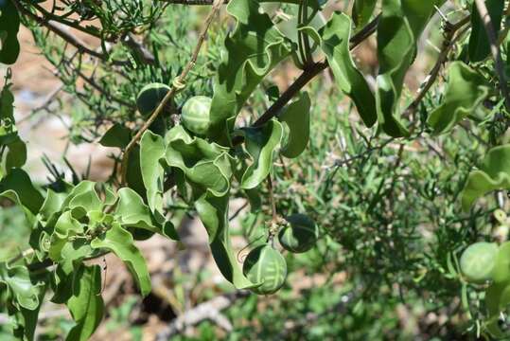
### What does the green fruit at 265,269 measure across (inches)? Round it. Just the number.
1

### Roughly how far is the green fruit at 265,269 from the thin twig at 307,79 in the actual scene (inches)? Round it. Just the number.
4

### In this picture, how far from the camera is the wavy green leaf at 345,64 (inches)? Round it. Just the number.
23

